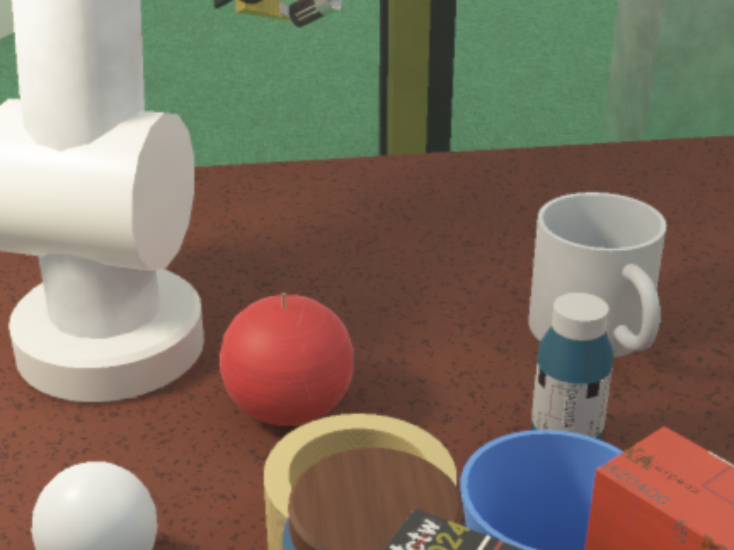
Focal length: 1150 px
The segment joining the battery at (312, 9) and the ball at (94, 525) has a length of 0.724 meters.
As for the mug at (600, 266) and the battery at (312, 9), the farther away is the battery.
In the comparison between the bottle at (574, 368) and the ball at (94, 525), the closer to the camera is the ball.
